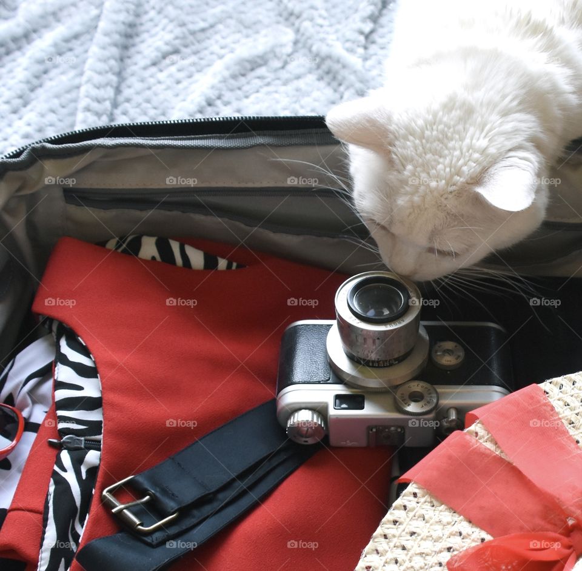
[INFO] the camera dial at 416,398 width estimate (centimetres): 2.4
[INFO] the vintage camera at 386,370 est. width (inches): 5.2
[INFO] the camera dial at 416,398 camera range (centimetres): 54.0
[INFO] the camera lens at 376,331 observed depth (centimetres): 51.8
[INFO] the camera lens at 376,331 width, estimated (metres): 0.052
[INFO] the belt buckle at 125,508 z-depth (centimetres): 53.0
